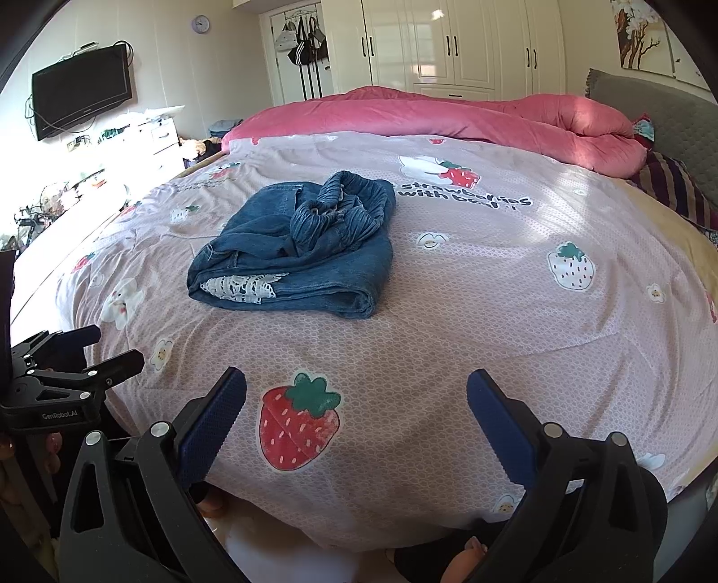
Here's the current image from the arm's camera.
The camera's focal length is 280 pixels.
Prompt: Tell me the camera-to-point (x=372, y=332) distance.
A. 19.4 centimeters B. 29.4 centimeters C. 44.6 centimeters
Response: A.

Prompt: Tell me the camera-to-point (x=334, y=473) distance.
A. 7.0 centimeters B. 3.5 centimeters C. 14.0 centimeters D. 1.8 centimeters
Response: C.

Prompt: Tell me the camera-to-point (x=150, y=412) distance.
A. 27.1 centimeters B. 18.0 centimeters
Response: B.

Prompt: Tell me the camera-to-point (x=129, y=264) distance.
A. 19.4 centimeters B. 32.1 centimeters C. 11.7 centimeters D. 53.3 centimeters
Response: B.

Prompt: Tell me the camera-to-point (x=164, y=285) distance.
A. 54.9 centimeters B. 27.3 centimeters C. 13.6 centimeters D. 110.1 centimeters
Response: B.

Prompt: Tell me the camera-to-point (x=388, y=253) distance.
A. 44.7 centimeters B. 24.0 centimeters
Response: B.

